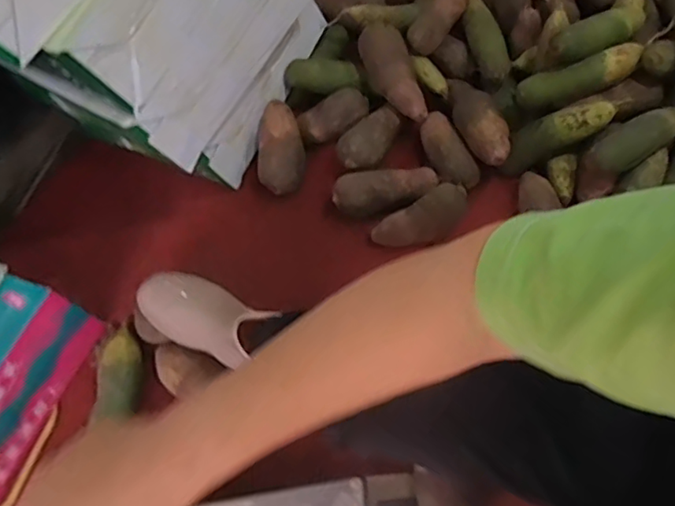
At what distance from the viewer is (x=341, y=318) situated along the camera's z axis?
33.6 centimetres

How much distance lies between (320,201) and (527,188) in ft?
1.147

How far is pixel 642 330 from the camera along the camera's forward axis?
0.215 meters

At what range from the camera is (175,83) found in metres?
0.816

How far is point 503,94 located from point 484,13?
15.1 centimetres

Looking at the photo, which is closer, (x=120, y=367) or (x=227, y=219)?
(x=120, y=367)

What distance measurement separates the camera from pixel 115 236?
102.3 cm

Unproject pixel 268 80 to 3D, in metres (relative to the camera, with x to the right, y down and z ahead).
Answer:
(-0.109, -0.289, 0.998)

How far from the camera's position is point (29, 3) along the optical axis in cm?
61.9

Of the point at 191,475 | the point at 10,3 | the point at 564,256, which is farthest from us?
the point at 10,3

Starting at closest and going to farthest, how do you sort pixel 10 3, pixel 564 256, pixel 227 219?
pixel 564 256 < pixel 10 3 < pixel 227 219

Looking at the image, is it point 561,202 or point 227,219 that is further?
point 227,219

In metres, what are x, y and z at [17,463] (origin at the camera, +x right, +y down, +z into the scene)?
(-0.424, 0.282, 0.900)

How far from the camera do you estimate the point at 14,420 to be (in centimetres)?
87.9

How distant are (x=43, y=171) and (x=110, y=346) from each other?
13.70 inches

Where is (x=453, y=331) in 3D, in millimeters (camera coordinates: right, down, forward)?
(66, 43, 326)

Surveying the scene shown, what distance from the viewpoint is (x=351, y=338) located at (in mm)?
335

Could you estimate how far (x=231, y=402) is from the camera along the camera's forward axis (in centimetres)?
33.0

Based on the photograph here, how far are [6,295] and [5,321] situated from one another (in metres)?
0.038

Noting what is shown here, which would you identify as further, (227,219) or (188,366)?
(227,219)

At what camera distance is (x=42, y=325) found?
858mm

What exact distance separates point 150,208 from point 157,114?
24.2 cm

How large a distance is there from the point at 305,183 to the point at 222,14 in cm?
30.1
